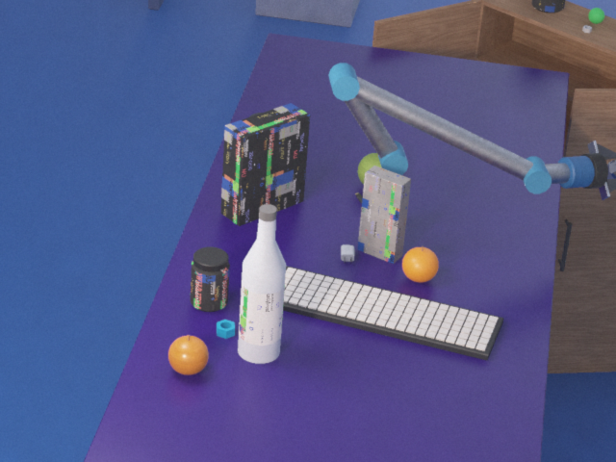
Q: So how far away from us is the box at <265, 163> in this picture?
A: 3.39 metres
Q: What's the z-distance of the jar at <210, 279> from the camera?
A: 3.12 metres
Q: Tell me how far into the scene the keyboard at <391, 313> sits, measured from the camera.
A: 3.18 metres
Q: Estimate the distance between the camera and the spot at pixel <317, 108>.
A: 3.87 metres
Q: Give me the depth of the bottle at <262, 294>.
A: 2.96 metres
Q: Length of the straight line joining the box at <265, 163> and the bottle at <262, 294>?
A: 0.49 metres
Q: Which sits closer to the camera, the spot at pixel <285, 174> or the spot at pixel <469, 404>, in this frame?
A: the spot at pixel <469, 404>
